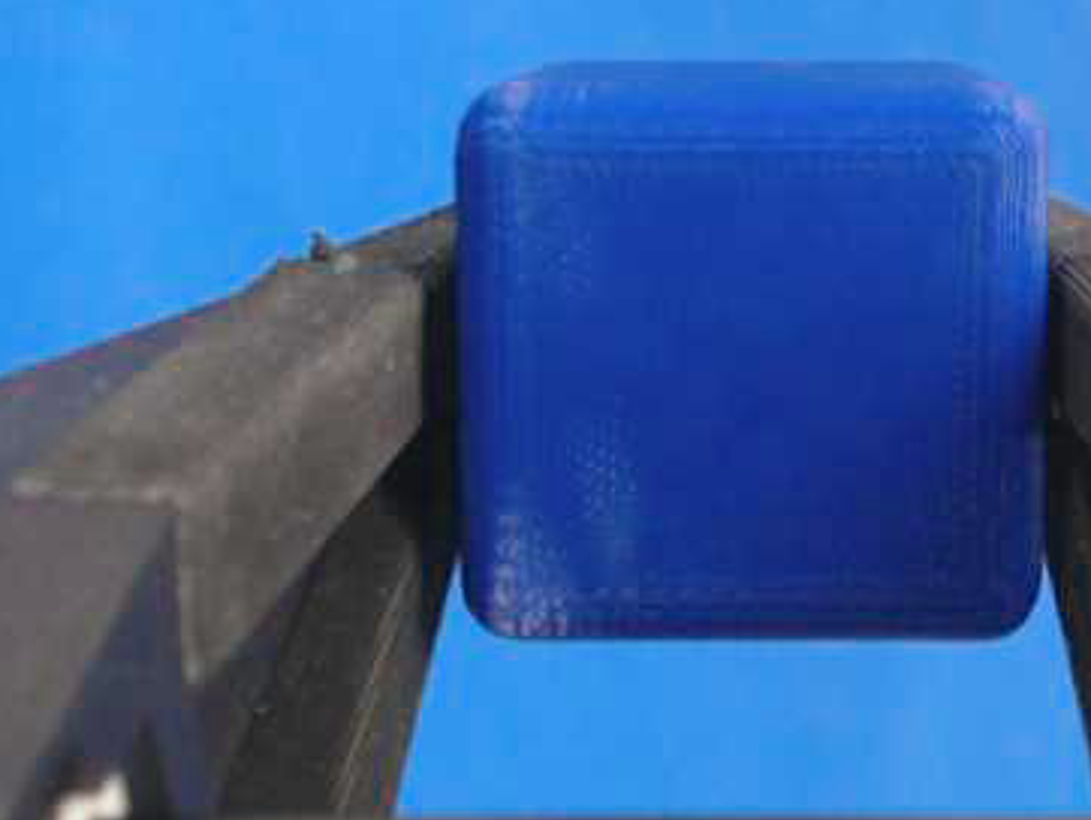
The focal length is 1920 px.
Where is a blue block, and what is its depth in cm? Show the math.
Pixel: (751, 348)
Edges: (456, 351), (1047, 351)
Size in pixels = 1047 - 456 = 591 px
Actual size ≈ 4.2 cm
Distance from the camera = focal length * actual size / size in pixels = 1920 * 4.2 / 591 = 13.6 cm
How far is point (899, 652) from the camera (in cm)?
36.3
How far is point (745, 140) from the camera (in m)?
0.13
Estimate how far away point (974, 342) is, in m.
0.14
